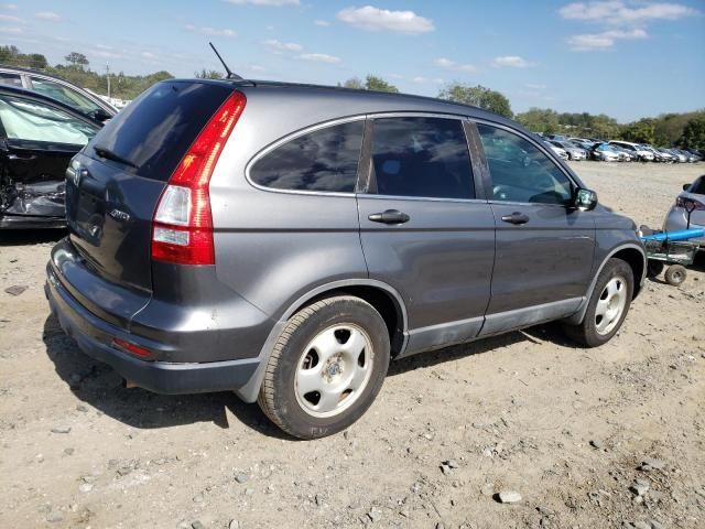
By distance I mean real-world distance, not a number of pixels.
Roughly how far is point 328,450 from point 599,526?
138 centimetres

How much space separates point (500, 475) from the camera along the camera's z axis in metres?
3.07

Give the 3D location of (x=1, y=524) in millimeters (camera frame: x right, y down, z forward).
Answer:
(-1431, 1058, 2371)

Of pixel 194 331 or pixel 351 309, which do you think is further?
pixel 351 309

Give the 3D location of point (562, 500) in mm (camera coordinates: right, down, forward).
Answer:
(1052, 1185, 2914)

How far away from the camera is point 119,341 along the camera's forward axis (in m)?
2.66

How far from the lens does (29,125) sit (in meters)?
6.18

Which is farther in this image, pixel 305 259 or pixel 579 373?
pixel 579 373

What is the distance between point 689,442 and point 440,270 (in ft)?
6.27

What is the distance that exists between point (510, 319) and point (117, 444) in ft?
8.38

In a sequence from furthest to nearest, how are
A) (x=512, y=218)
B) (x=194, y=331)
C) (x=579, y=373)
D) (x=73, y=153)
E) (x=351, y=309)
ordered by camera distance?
1. (x=73, y=153)
2. (x=579, y=373)
3. (x=512, y=218)
4. (x=351, y=309)
5. (x=194, y=331)

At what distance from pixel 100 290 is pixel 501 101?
257 ft

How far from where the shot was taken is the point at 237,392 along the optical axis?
2850mm

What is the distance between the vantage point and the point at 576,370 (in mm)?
4484

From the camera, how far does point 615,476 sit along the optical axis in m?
3.15

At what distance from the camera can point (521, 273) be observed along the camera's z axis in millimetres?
3908

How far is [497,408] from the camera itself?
3.78 meters

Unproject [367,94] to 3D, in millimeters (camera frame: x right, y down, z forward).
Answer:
(83, -945, 3229)

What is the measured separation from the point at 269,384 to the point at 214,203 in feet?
3.06

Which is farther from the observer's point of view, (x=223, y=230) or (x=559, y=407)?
(x=559, y=407)

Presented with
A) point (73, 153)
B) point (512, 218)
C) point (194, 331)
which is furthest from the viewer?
point (73, 153)

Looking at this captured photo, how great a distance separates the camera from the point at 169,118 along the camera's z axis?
288 cm

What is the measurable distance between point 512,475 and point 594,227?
217cm
